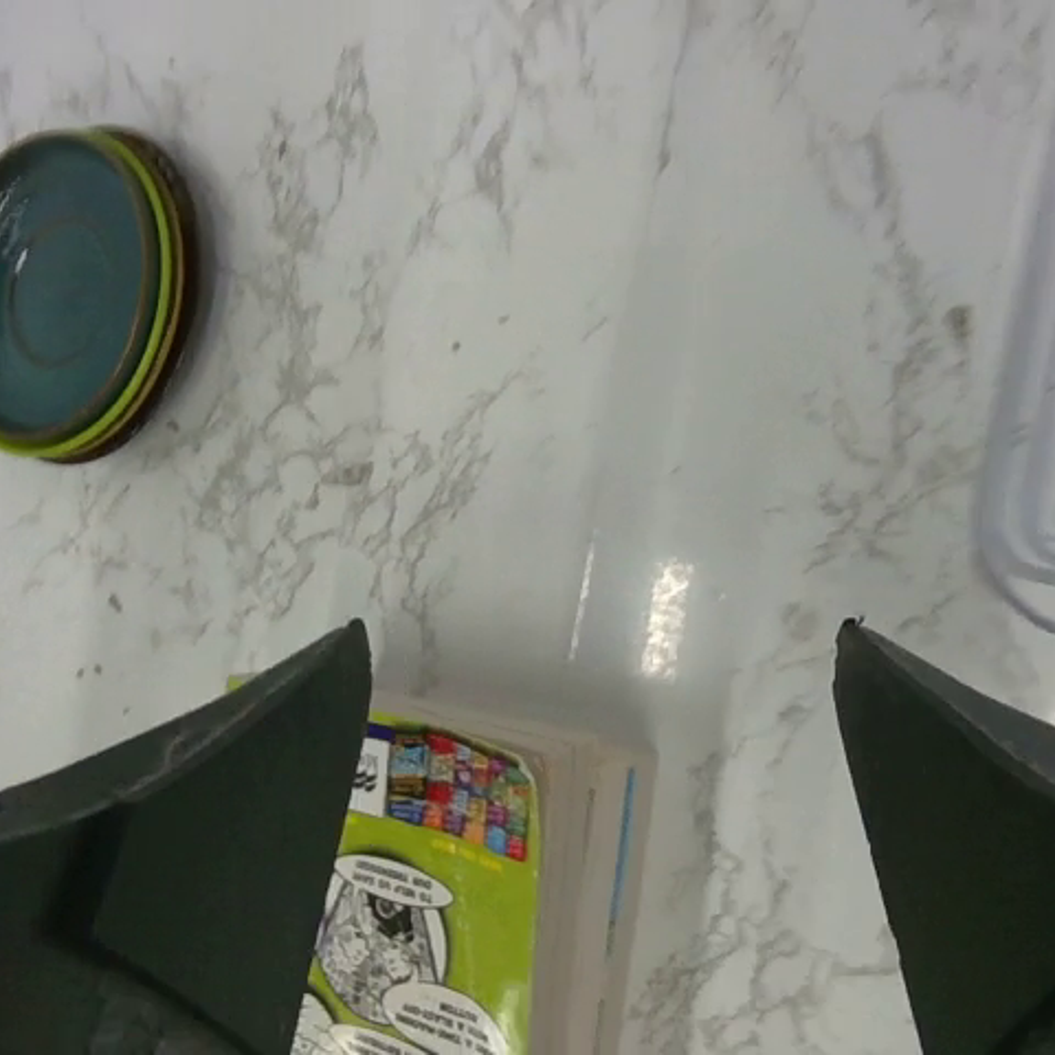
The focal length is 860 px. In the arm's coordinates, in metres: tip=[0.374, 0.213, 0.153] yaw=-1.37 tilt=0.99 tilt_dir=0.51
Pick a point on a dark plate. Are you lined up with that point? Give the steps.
Dark plate: at (51, 262)
Where the gripper would land if lowered vertically: (795, 616)
Offset right in the image ≈ -0.332 m
Offset up in the image ≈ 0.164 m
Image right, in the arm's axes = (cos(yaw), sin(yaw)) = (cos(-1.37), sin(-1.37)) = (0.199, -0.980)
Image up, in the arm's axes = (-sin(yaw), cos(yaw)) = (0.980, 0.199)
Move = offset right × image right + offset up × image up = -0.332 × (0.199, -0.980) + 0.164 × (0.980, 0.199) = (0.095, 0.358) m
Goal = tip + move = (0.374, 0.213) + (0.095, 0.358) = (0.469, 0.571) m
Length of the move = √(0.095² + 0.358²) = 0.370 m
Lined up (within 0.02 m)? 0.370 ≥ 0.02, so no
